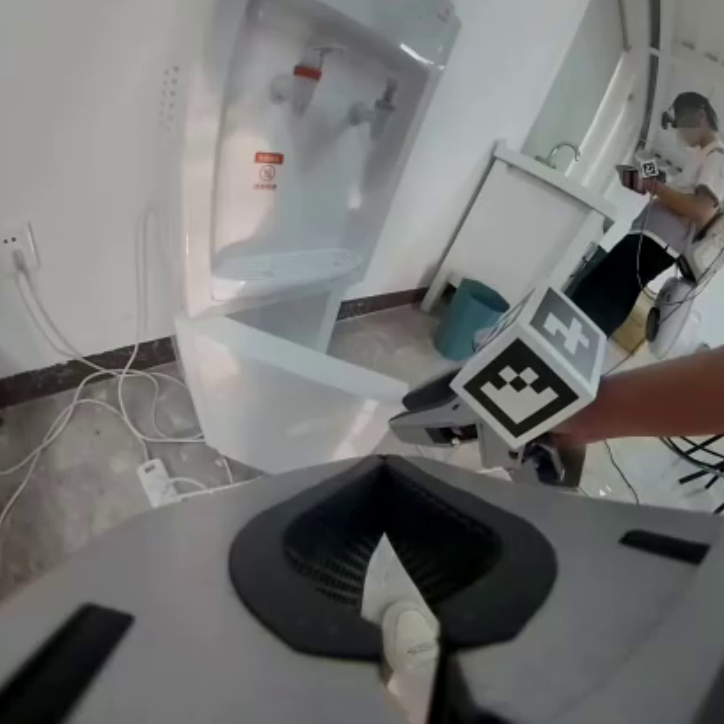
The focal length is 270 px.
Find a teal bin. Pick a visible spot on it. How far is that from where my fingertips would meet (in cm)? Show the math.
Where the fingertips would meet: at (399, 452), depth ≈ 11.0 cm
Teal bin: at (478, 313), depth ≈ 93.9 cm
Ahead = object depth - fingertip depth = 93.9 - 11.0 = 82.9 cm
Right of the fingertips ≈ 34.2 cm
Down from the fingertips ≈ -11.2 cm
Distance = sqrt(ahead^2 + right^2 + down^2) = sqrt(82.9^2 + 34.2^2 + (-11.2)^2) = 90.4 cm
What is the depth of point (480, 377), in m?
0.163
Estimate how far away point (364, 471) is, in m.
0.095
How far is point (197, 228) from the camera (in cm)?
22.7
